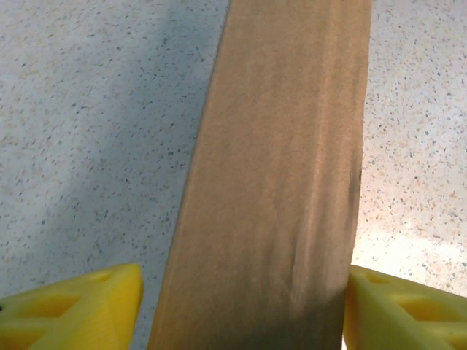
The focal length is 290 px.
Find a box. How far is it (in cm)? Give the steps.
Location: (278, 182)
Endpoints: (190, 165), (359, 188)
Span in the image = sqrt((359 - 190)**2 + (188 - 165)**2) = 171 px
Physical span ~ 5.2 cm
Distance from the camera = focal length * physical span / span in the image = 290 * 5.2 / 171 = 8.8 cm
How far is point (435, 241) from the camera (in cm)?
23.9
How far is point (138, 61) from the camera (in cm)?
27.9
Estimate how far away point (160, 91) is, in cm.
27.1
